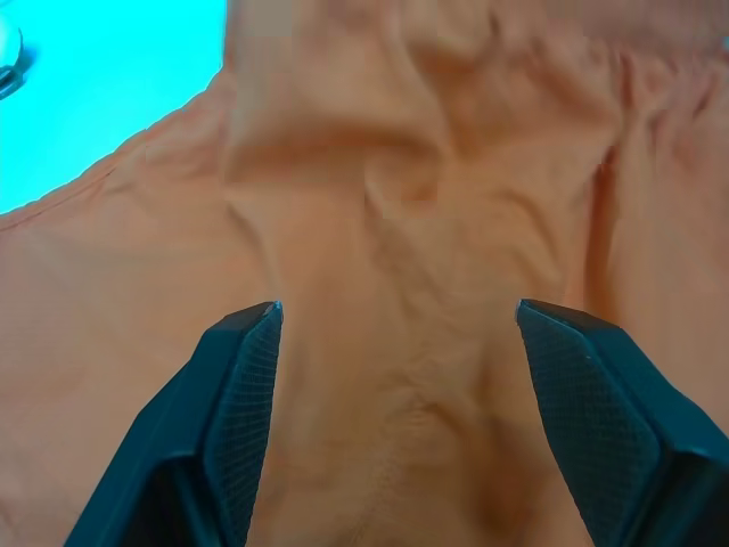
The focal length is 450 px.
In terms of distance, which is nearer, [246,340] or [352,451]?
[246,340]

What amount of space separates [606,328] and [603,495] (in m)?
0.027

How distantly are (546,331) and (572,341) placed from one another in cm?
1.1

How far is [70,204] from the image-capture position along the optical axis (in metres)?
0.188

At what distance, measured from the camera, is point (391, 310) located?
144mm

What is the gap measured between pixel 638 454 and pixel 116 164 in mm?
207

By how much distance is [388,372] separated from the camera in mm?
134

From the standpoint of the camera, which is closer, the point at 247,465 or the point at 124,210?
the point at 247,465

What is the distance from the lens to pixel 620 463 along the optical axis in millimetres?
65

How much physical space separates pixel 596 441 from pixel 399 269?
8.7 cm

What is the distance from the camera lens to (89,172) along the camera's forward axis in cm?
19.4

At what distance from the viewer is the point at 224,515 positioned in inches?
2.54

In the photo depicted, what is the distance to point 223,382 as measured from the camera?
68mm

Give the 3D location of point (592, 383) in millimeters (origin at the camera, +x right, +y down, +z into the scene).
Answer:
(37, 17, 72)

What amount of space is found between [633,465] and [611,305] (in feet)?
0.274

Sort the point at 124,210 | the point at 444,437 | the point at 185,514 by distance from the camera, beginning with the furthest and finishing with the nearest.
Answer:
the point at 124,210, the point at 444,437, the point at 185,514

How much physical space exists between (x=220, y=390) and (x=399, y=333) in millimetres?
80

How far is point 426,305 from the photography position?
141 mm

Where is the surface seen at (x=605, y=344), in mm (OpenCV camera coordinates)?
(40, 11, 74)

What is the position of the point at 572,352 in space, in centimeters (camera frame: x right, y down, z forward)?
(3.6, 1.4, 7.8)

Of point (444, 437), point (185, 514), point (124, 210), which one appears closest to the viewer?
point (185, 514)

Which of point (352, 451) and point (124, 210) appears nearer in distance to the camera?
point (352, 451)

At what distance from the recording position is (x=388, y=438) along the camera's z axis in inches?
4.90
